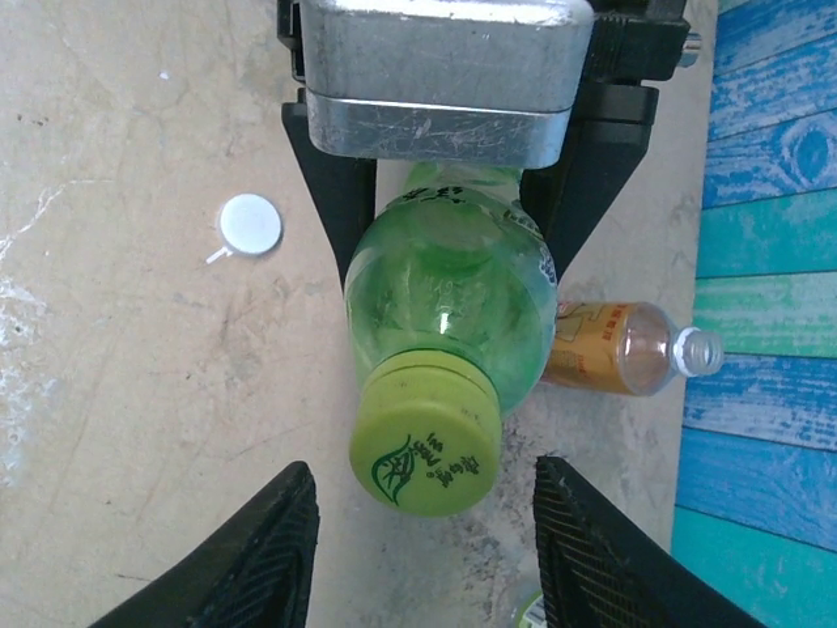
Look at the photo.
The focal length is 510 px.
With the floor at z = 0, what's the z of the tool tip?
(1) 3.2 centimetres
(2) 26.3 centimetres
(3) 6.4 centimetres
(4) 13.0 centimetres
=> (2) 26.3 centimetres
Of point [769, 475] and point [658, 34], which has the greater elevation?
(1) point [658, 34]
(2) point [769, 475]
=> (1) point [658, 34]
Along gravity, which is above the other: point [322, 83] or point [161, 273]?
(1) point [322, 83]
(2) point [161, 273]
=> (1) point [322, 83]
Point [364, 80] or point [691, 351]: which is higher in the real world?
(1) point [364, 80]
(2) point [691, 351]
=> (1) point [364, 80]
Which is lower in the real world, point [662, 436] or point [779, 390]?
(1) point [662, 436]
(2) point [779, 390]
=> (1) point [662, 436]
